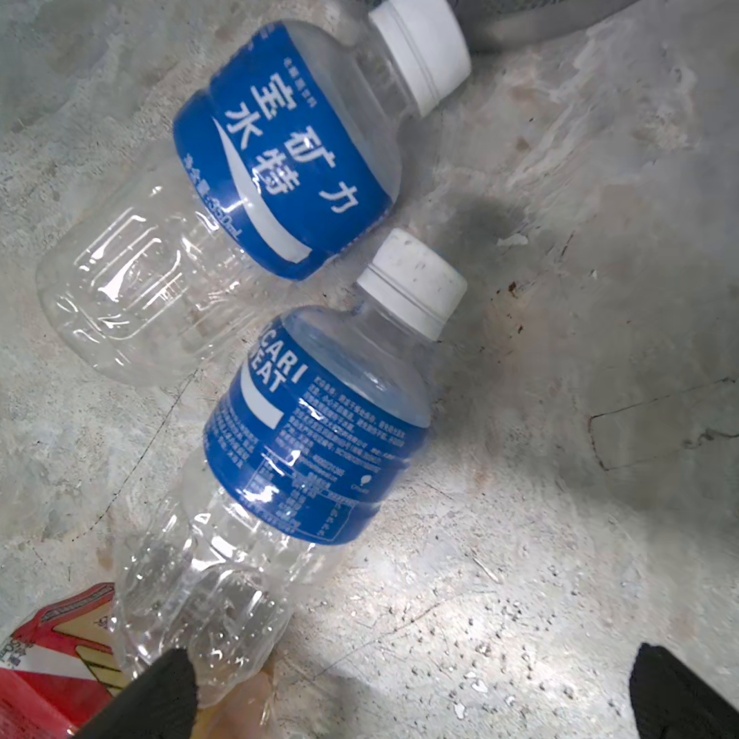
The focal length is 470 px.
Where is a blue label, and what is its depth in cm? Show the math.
Position in the image: (284, 182)
Edges: (204, 202), (338, 119)
Span in the image = √((338 - 204)² + (202 - 119)²) = 158 px
True span ≈ 4.6 cm
Depth = focal length × true span / span in the image = 470 × 4.6 / 158 = 13.7 cm
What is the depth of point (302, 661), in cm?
20.2
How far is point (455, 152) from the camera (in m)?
0.179
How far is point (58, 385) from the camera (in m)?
0.241
